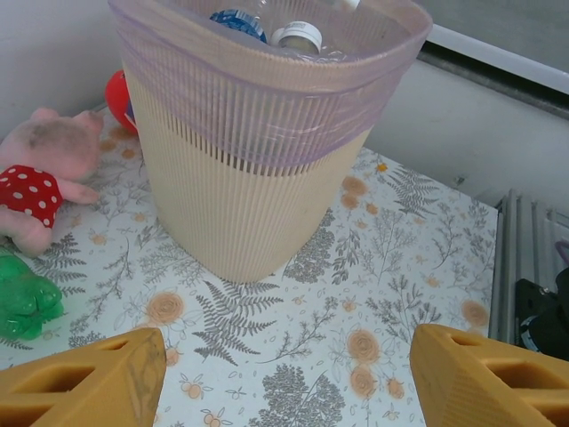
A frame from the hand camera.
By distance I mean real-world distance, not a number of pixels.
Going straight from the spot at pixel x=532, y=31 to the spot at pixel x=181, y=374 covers 28.0 in.
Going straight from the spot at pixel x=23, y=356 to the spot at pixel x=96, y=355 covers 14.2 in.
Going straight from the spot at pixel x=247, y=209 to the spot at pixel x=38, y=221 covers 10.2 in.
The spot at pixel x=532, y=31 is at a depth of 21.9 in.
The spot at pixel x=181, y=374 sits 14.2 in from the camera.
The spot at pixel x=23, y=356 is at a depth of 13.5 in.
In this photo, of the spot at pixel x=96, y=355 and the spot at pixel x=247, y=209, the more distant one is the spot at pixel x=247, y=209.
